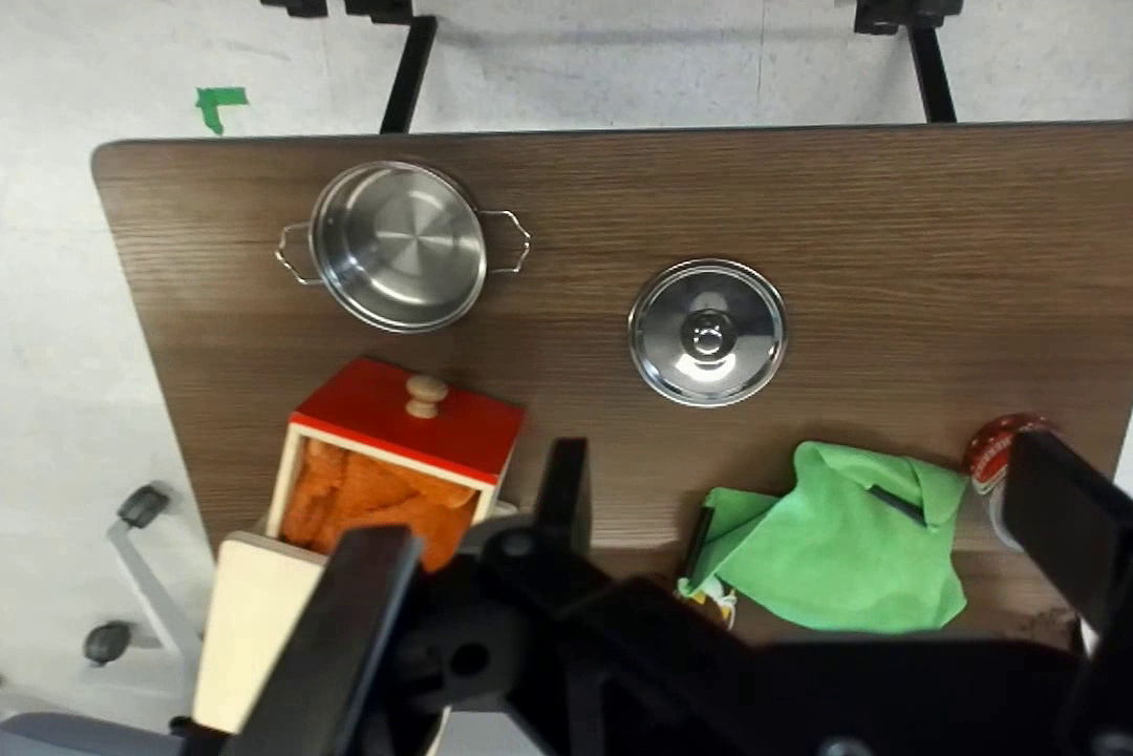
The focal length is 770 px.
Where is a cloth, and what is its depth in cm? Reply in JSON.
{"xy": [851, 558], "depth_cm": 53.9}
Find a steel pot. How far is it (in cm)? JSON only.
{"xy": [400, 248], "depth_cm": 47.7}
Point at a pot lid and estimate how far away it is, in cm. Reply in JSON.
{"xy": [708, 334], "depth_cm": 49.3}
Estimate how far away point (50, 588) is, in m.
1.718
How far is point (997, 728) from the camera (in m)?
0.083
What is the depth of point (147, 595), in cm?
156.0
